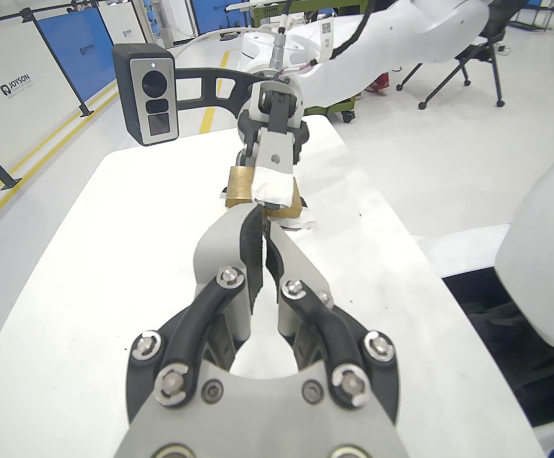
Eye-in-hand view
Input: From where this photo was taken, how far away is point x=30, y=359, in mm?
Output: ~259mm.
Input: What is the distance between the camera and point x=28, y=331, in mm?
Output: ~284mm.
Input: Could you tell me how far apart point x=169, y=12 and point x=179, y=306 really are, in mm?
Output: ~6087mm.
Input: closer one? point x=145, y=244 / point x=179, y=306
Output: Point x=179, y=306.
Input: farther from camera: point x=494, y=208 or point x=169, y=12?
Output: Point x=169, y=12.
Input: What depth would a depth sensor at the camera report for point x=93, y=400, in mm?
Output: ~229mm.
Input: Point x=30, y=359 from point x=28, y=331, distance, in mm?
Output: ~45mm.
